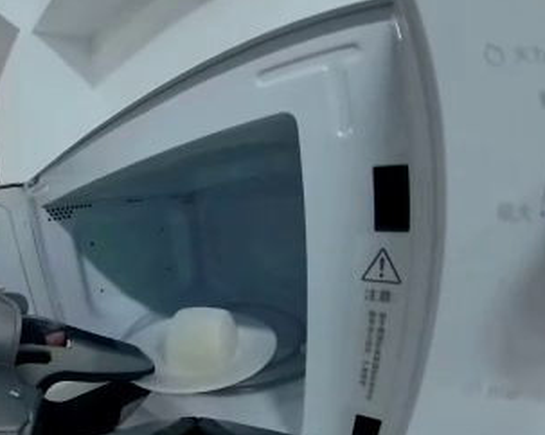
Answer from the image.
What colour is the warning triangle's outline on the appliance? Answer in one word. Black
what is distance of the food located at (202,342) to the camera About 0.203 metres
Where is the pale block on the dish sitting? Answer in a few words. Inside an open microwave
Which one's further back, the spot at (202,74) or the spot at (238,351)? The spot at (238,351)
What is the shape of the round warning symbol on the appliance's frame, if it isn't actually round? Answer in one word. Triangular
